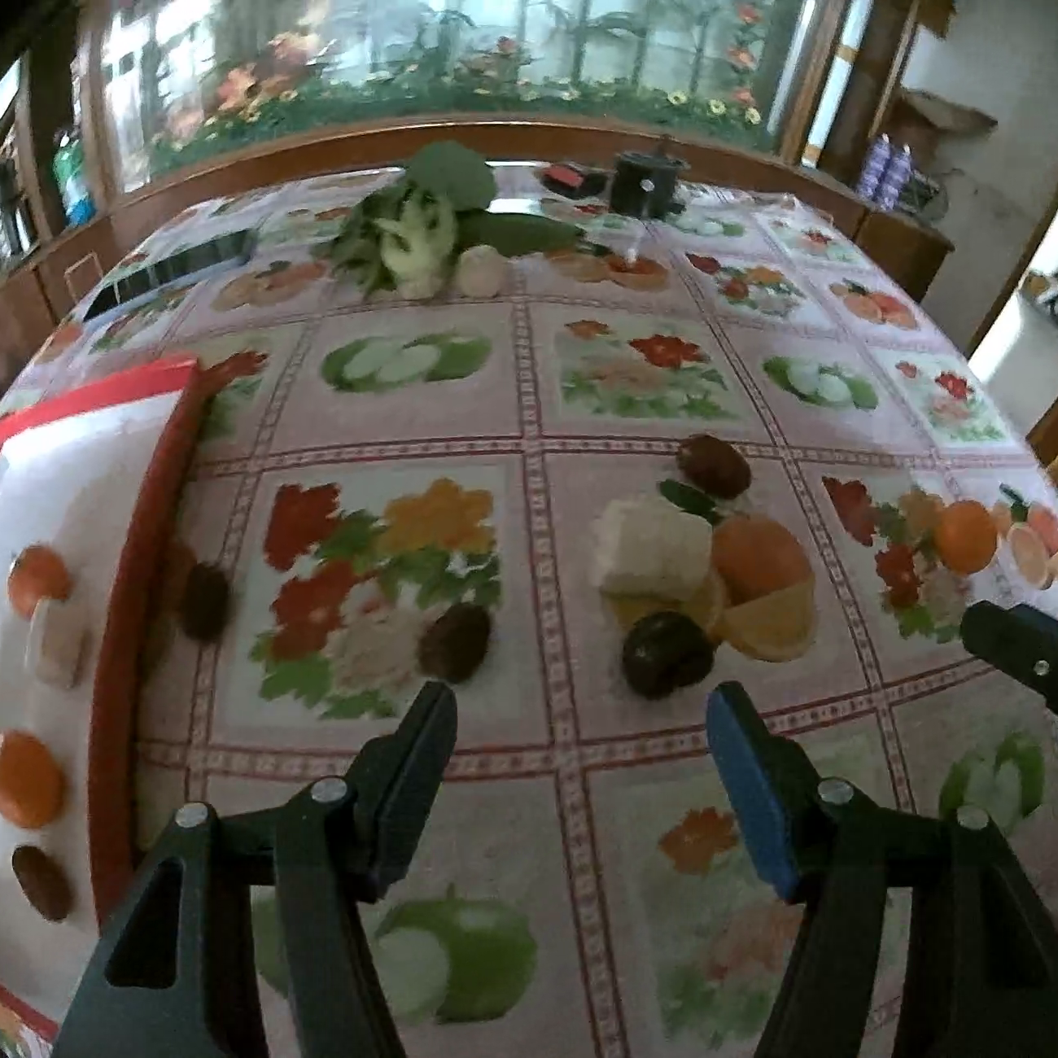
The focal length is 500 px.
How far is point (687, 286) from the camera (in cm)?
30.6
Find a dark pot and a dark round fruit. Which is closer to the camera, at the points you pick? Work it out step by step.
Dark pot: pixel (644, 183), depth ≈ 34.8 cm
Dark round fruit: pixel (666, 664), depth ≈ 14.3 cm
Compare the depths: 14.3 < 34.8
Closer to the camera: dark round fruit
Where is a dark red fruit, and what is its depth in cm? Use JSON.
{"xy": [714, 465], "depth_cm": 19.2}
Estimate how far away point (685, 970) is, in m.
0.107
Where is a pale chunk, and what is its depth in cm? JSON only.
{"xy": [653, 548], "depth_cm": 15.6}
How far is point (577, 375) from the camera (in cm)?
22.9
